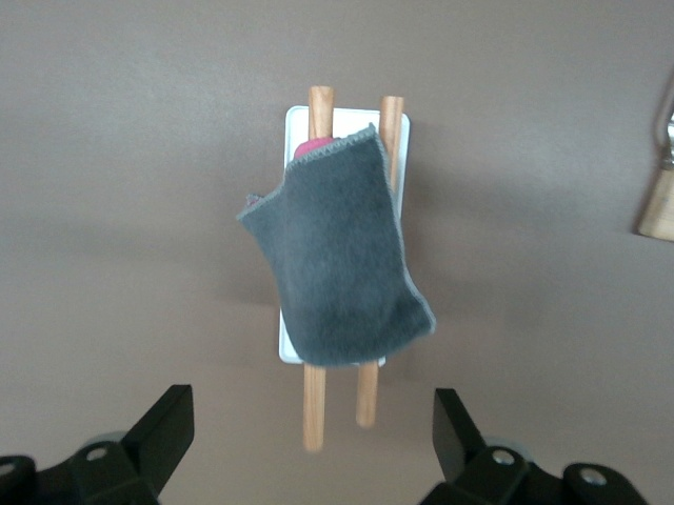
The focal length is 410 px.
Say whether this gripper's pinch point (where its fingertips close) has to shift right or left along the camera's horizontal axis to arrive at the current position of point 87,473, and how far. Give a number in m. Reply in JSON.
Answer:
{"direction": "left", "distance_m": 0.050}

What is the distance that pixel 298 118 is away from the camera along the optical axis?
34.5 cm

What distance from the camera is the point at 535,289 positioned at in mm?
398

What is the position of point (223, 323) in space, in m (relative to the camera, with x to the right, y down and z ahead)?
(-0.115, 0.066, 0.403)

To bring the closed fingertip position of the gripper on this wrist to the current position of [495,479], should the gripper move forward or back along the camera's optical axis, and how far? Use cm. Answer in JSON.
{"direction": "back", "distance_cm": 6.9}

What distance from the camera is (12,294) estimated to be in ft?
1.29

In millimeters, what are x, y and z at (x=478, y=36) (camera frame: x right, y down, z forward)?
(117, -187, 342)

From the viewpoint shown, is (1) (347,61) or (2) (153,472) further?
(1) (347,61)

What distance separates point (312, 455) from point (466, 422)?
364 millimetres

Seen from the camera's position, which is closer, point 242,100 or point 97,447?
point 97,447

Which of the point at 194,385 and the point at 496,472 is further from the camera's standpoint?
the point at 194,385

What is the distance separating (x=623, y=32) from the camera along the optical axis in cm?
34.2

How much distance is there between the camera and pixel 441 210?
14.89 inches

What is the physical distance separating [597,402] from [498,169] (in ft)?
0.90

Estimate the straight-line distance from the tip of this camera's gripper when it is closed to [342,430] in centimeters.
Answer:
29.7

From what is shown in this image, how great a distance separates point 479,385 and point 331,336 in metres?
0.23

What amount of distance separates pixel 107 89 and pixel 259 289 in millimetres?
220

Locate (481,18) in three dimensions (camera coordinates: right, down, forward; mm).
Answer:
(118, -200, 339)

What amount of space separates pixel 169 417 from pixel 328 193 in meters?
0.15

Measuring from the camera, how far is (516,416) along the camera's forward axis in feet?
1.41

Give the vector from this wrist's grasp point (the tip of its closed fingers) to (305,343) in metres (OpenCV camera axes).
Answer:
(-0.012, -0.006, 0.101)

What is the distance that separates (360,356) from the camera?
0.907 feet

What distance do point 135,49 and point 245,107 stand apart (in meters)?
0.10

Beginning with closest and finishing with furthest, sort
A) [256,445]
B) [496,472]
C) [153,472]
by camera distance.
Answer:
1. [496,472]
2. [153,472]
3. [256,445]

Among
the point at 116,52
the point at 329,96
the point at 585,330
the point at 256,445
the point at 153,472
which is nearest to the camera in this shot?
the point at 153,472

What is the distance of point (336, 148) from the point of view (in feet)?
0.76

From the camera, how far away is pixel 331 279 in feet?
0.83
